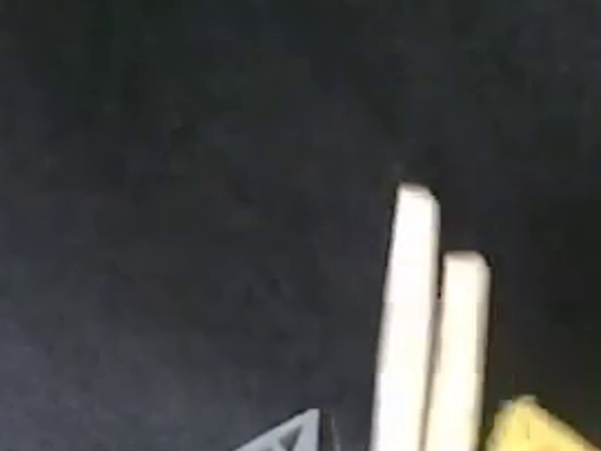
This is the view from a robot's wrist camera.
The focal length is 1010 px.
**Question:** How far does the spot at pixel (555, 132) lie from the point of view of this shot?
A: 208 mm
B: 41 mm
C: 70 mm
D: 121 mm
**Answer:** D

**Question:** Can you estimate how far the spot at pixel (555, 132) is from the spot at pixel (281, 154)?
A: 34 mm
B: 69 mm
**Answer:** A

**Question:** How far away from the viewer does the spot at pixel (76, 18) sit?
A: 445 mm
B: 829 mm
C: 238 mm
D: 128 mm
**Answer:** D

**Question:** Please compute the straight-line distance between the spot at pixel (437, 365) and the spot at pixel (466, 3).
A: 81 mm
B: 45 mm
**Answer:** B

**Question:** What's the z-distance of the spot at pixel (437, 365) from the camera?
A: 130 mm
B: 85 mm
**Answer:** A

